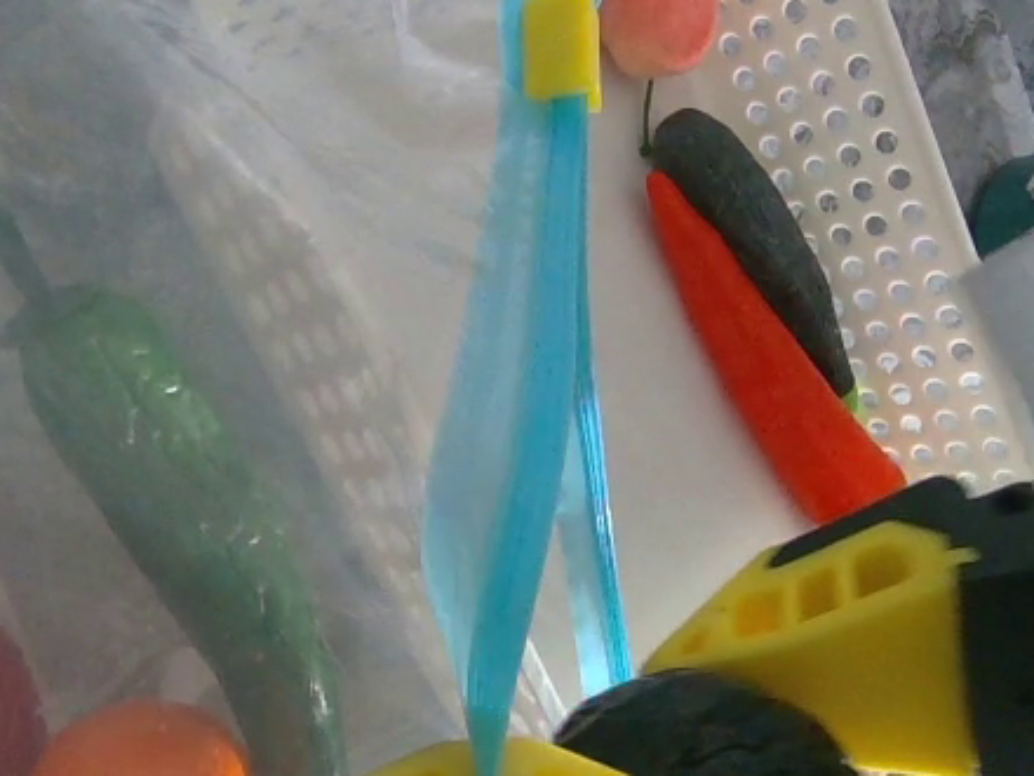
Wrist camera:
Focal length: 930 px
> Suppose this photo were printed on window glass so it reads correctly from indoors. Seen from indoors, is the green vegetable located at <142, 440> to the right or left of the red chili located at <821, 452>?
left
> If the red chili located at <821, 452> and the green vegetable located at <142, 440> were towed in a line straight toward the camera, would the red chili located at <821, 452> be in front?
no
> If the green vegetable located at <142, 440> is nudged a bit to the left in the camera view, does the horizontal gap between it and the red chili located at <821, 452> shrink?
no
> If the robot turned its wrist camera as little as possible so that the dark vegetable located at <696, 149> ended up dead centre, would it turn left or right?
right
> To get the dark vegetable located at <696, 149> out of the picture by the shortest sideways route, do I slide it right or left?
right
